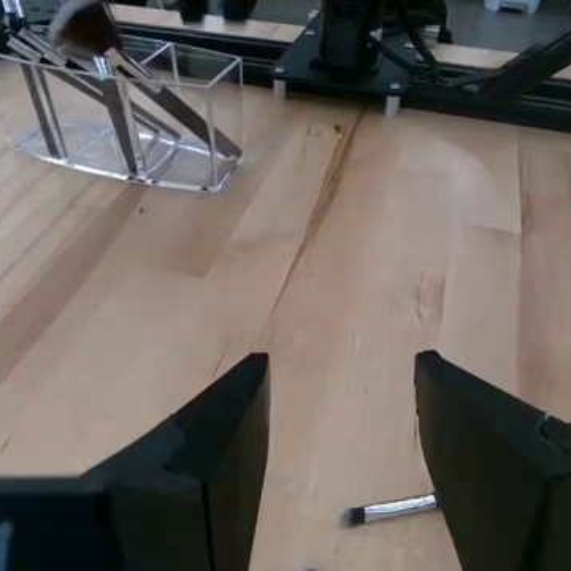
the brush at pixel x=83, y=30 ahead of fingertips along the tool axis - 9.2 in
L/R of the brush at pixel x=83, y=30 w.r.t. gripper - left
